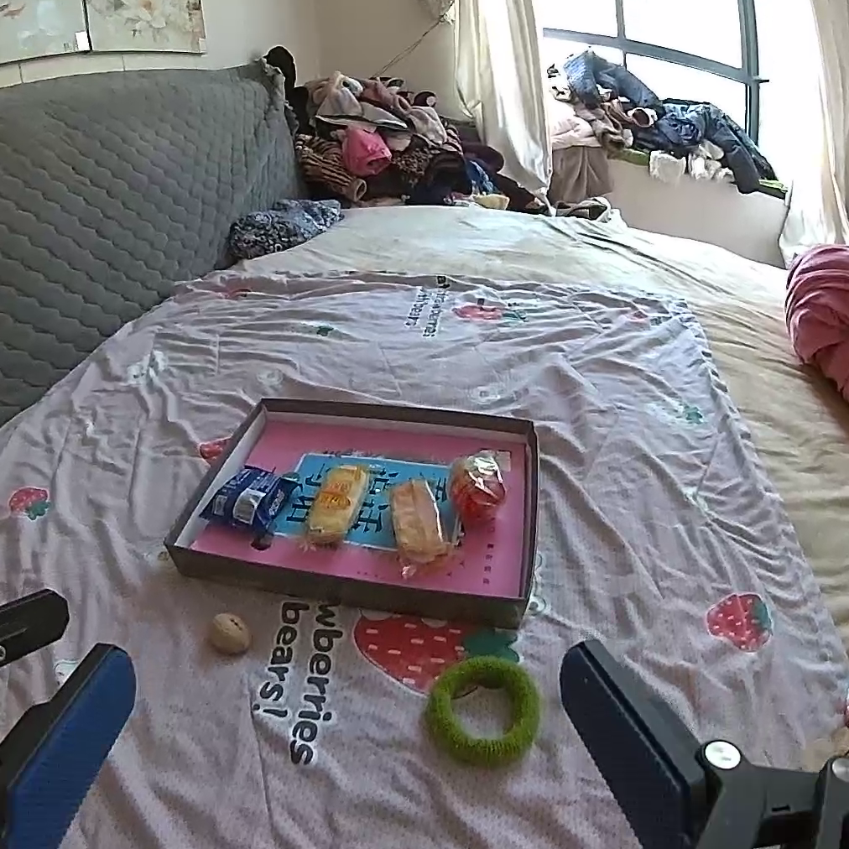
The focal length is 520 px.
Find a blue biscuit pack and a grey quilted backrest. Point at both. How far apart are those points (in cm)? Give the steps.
Blue biscuit pack: pixel (251, 500), depth ≈ 46.4 cm
Grey quilted backrest: pixel (27, 182), depth ≈ 67.0 cm
Offset across the image ≈ 76.5 cm
Depth offset = 67.0 − 46.4 = 20.6 cm
Straight-line distance = √(offset across the image² + depth offset²) = √(76.5² + 20.6²) = 79.2 cm
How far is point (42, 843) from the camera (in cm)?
6.1
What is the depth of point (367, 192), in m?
1.633
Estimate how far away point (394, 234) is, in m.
1.251
